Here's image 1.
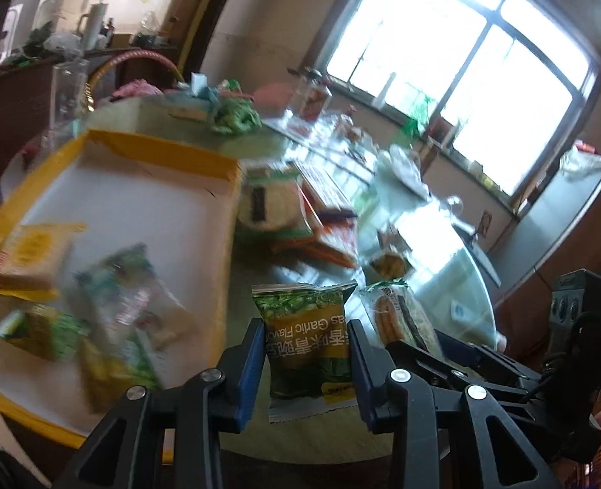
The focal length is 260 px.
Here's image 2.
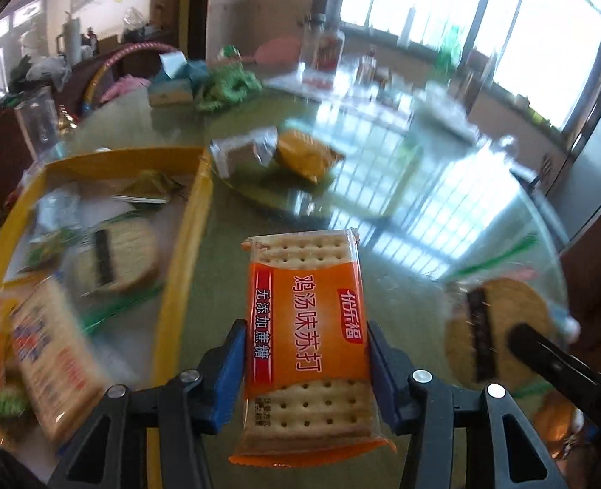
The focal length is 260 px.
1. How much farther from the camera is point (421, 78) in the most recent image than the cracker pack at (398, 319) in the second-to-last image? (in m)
1.021 m
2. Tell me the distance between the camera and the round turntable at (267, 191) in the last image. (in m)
0.281 m
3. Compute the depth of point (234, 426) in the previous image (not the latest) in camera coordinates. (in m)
0.058 m
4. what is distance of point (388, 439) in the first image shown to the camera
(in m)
0.196 m
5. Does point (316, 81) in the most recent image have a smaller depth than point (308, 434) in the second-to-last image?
no
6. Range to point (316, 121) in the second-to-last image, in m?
0.895 m
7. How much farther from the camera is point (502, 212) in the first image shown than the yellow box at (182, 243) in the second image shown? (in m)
1.260 m
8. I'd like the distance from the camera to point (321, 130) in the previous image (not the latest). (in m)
0.796 m
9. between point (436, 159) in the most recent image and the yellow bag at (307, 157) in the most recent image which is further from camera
point (436, 159) in the most recent image
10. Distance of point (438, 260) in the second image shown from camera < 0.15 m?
no
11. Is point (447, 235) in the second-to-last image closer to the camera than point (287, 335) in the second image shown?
no
